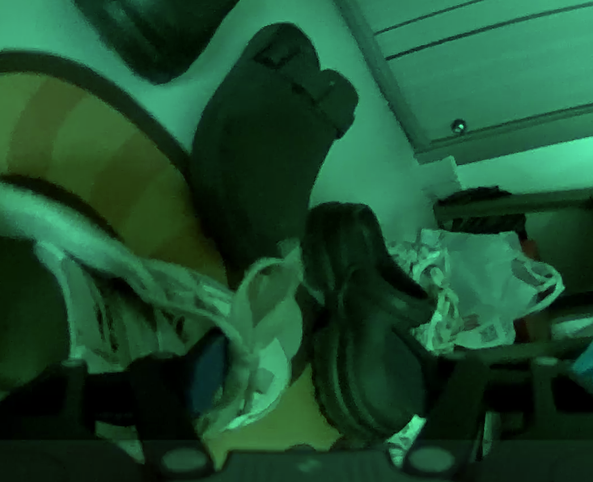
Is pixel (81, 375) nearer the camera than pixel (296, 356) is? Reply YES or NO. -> YES
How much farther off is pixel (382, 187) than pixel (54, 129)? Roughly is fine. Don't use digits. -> Four hundred thirty-seven millimetres
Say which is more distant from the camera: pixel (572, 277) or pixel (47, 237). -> Pixel (572, 277)
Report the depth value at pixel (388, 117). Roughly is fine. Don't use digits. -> Seven hundred fifty millimetres
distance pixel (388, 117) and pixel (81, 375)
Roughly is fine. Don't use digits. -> Seven hundred fifty millimetres
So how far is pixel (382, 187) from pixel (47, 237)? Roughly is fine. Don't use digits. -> Five hundred seventy-two millimetres
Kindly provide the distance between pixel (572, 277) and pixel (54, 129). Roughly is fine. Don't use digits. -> One thousand one hundred ninety-four millimetres
